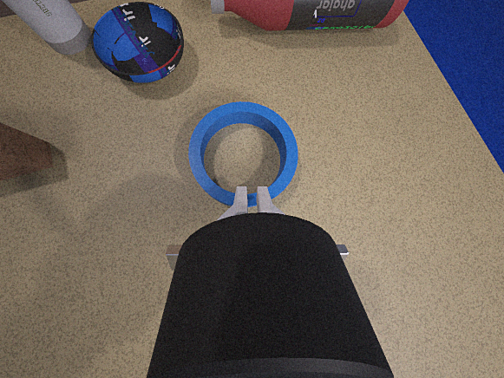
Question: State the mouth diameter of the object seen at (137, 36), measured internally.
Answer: About 8.0 centimetres.

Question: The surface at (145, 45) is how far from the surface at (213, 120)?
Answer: About 12.8 centimetres.

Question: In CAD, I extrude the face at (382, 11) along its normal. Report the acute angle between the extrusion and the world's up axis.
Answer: About 81°.

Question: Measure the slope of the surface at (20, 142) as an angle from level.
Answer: About 90°.

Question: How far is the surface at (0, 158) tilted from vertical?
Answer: About 0°.

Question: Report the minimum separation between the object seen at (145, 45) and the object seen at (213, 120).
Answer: About 5.9 centimetres.

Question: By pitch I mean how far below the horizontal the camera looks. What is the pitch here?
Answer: About 80°.

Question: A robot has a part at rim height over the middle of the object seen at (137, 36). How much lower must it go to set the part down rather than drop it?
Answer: About 2.7 centimetres.

